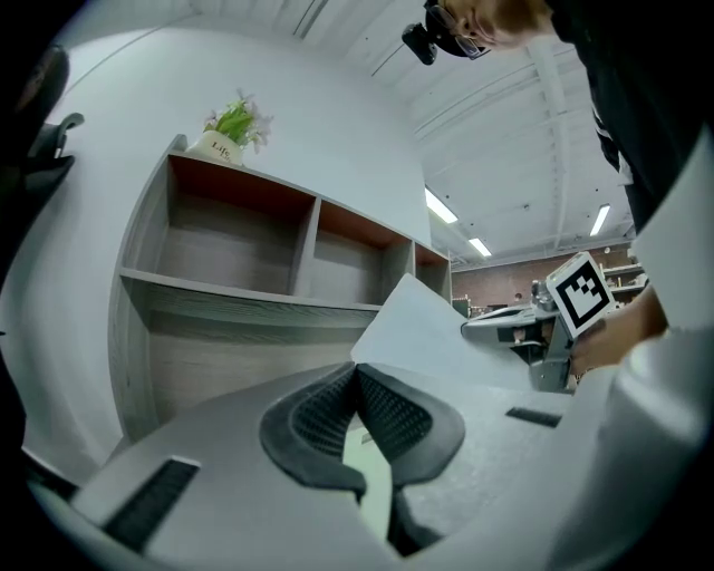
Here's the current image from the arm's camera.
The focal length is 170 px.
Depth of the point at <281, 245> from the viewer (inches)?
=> Depth: 15.5 in.
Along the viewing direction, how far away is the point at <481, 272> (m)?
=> Its depth is about 4.583 m.
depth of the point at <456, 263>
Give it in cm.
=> Somewhere near 493.4 cm.
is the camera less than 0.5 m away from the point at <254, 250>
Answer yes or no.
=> yes
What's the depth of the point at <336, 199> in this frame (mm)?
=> I'd say 511 mm.
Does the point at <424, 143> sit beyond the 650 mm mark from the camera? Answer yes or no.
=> yes
